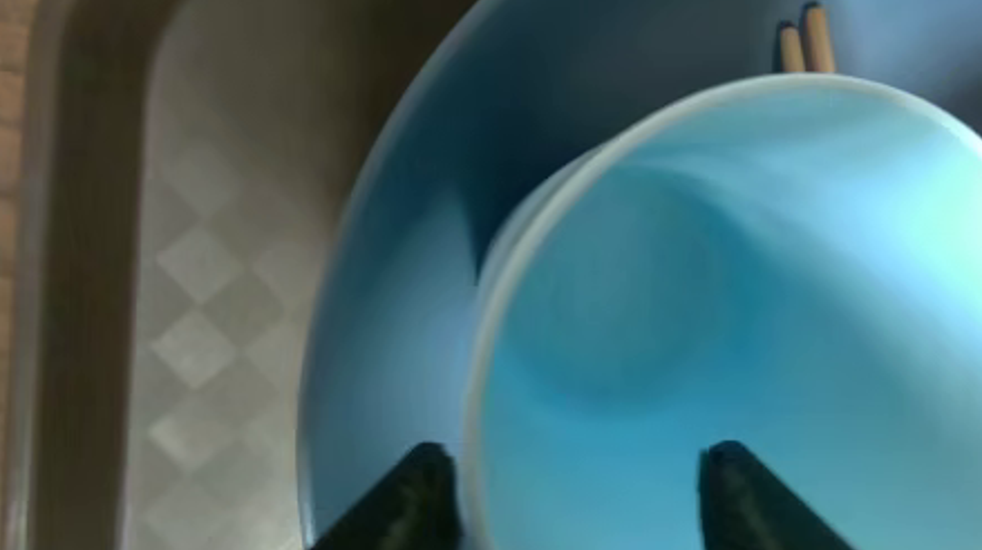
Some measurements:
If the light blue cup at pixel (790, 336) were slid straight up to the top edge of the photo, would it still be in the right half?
Yes.
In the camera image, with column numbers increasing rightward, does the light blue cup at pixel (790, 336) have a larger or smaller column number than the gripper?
Larger.
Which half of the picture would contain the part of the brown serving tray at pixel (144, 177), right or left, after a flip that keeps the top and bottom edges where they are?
Right.
